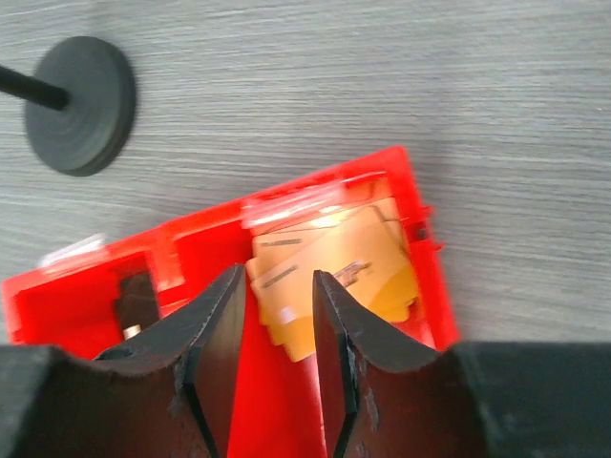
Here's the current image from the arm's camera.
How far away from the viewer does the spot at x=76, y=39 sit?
Around 30.6 centimeters.
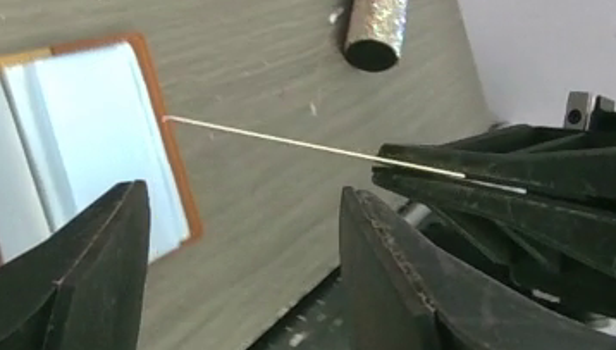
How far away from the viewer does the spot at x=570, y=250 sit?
Around 23.2 centimeters.
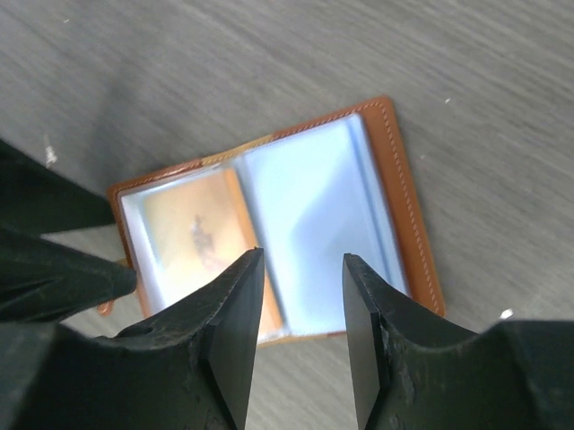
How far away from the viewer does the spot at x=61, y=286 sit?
Around 17.9 centimeters.
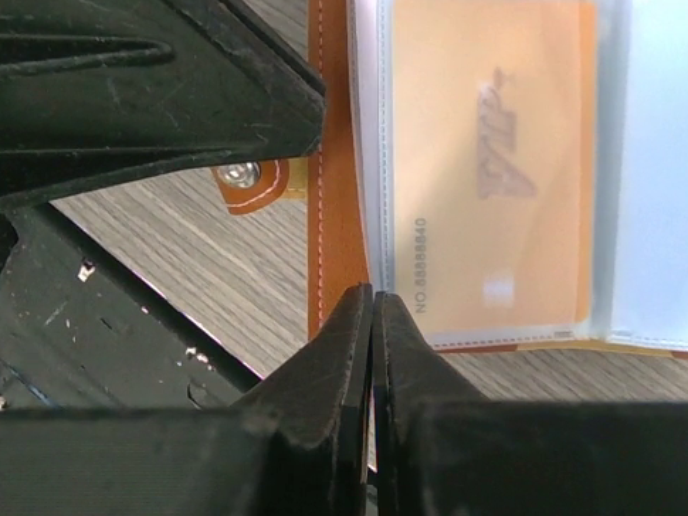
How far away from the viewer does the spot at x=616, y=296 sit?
Around 16.1 centimeters.
